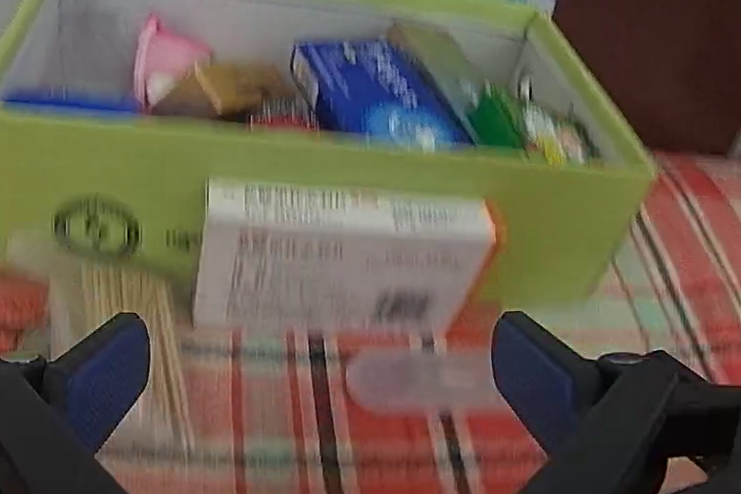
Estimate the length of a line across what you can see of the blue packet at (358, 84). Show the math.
Actual span ~ 7.8 cm
Opposite edges: (291, 69), (447, 106)
Apparent span = sqrt((447 - 291)**2 + (106 - 69)**2) = 160 px
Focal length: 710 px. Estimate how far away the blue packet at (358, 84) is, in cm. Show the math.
Distance from the camera = focal length * actual span / apparent span = 710 * 7.8 / 160 = 34.6 cm
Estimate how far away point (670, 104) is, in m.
0.466
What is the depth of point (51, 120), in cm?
23.2
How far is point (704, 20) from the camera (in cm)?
43.0
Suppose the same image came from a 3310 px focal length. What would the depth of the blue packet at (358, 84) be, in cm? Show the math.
Distance from the camera = focal length * actual span / apparent span = 3310 * 7.8 / 160 = 161.4 cm
